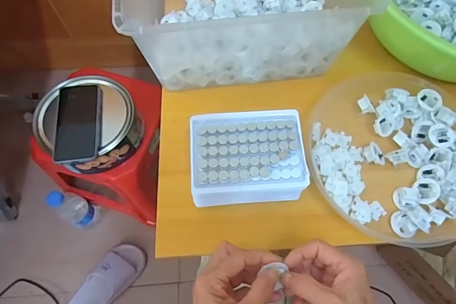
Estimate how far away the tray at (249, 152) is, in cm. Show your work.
Endpoints: (190, 159), (306, 159)
True size ≈ 14.1 cm
Size in pixels = 306 - 190 = 116 px
Focal length ≈ 320 px
Distance = focal length × true size / size in pixels = 320 × 14.1 / 116 = 38.9 cm
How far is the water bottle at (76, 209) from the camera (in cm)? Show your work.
Endpoints: (46, 195), (98, 221)
True size ≈ 14.0 cm
Size in pixels = √((98 - 46)² + (221 - 195)²) = 58 px
Distance = focal length × true size / size in pixels = 320 × 14.0 / 58 = 77.2 cm
